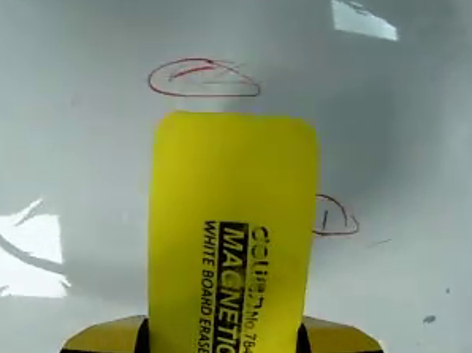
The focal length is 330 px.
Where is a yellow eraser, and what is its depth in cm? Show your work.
Location: (233, 184)
Opposite edges: (149, 267), (307, 278)
Size in the image = sqrt((307 - 149)^2 + (278 - 267)^2) = 158 px
Physical size: about 4.4 cm
Depth = focal length * physical size / size in the image = 330 * 4.4 / 158 = 9.2 cm
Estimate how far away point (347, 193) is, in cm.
19.7
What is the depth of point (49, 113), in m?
0.168
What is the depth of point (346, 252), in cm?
20.0
